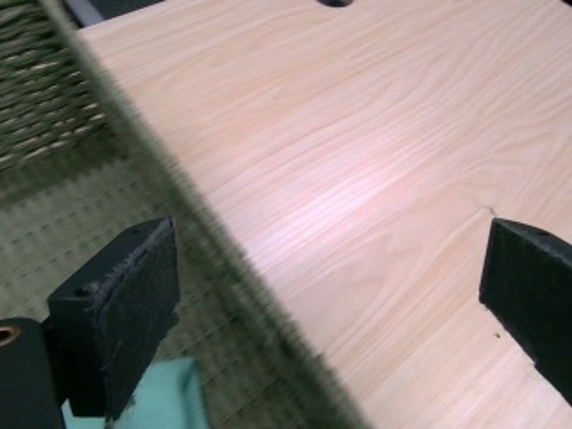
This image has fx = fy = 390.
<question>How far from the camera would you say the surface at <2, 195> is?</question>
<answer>28.0 centimeters</answer>
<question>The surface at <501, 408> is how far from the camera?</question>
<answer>23.9 centimeters</answer>
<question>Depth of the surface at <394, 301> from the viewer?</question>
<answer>26.8 centimeters</answer>
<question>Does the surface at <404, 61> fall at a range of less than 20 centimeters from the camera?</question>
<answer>no</answer>
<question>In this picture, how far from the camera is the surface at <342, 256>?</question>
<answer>28.1 centimeters</answer>
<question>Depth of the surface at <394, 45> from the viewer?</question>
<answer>40.7 centimeters</answer>
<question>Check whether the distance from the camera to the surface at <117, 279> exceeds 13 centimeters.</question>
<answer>no</answer>
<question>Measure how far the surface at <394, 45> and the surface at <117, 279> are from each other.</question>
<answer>41.4 centimeters</answer>
